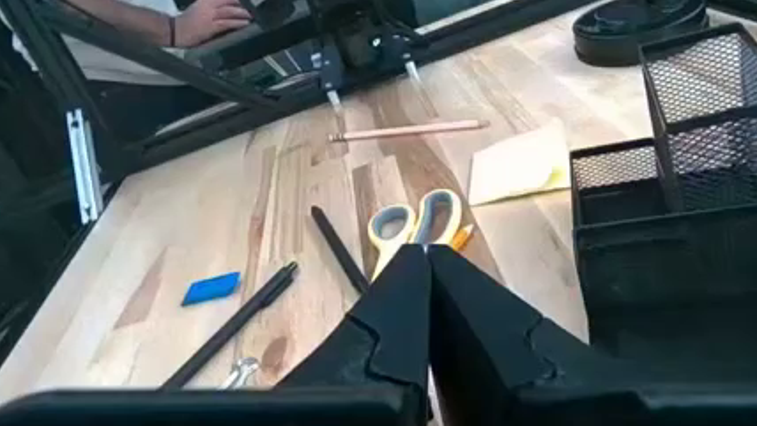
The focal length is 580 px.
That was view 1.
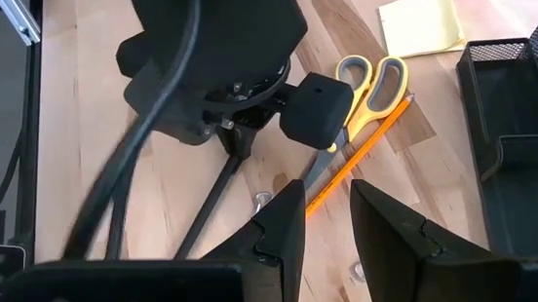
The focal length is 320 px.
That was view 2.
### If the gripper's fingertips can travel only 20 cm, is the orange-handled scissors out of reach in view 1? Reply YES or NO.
YES

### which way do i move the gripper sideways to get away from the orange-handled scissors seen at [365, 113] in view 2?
left

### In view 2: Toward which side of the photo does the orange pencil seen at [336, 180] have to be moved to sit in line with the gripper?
left

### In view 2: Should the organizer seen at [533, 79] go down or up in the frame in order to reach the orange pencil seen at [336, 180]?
down

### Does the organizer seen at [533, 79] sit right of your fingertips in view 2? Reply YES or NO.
YES

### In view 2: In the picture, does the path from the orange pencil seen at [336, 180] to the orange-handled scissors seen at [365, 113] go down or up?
up

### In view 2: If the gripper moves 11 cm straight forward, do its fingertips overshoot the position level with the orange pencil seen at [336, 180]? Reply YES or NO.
NO

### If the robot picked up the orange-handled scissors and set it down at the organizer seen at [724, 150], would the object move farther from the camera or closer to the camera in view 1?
closer

